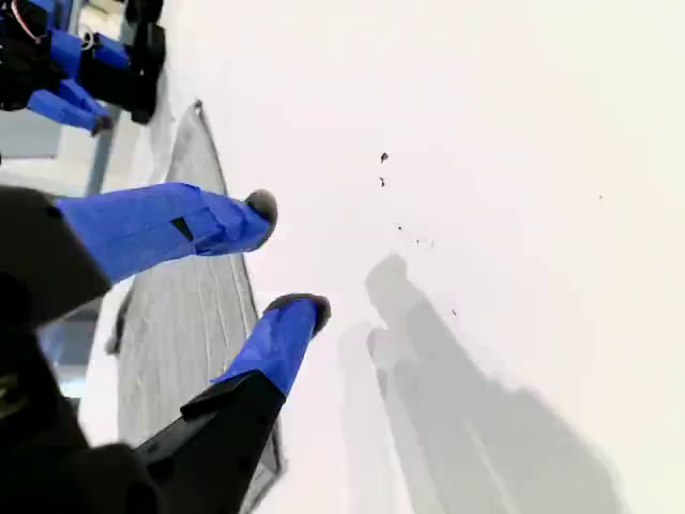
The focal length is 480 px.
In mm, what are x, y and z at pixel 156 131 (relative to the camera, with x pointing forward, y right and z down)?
(610, -238, -157)

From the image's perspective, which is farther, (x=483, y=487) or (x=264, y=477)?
(x=264, y=477)

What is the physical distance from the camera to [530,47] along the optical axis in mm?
121

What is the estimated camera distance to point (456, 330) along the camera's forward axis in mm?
129

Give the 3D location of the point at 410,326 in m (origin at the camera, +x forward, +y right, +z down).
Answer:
(0.145, 0.019, 0.021)

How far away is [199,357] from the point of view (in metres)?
0.29

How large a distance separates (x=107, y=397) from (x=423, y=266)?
53.1 centimetres

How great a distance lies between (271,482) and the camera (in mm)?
203

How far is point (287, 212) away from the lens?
0.747 feet

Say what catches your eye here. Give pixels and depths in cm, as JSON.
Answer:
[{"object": "towel", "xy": [188, 322], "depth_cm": 32.8}]

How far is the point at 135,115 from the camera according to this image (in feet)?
2.30

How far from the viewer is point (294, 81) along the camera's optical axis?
9.65 inches

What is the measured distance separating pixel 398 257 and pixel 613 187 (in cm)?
6.8

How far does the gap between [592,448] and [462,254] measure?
0.180 feet

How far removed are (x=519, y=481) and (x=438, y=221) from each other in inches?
2.74

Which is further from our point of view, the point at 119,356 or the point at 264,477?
the point at 119,356

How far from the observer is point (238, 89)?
0.33 metres
